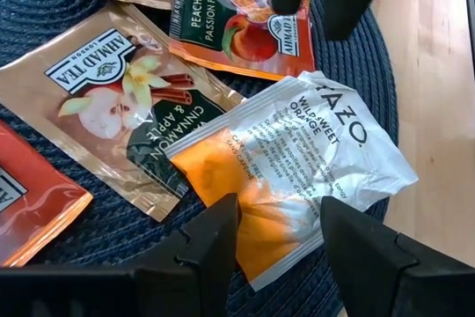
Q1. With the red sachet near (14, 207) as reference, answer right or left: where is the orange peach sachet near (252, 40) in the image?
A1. right

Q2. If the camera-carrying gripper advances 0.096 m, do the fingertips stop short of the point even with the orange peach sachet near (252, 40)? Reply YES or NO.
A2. NO

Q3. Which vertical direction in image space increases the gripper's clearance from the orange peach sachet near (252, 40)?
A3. down

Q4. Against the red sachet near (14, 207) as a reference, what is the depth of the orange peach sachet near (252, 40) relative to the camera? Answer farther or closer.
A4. farther

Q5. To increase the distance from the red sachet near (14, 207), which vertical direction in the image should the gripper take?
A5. down

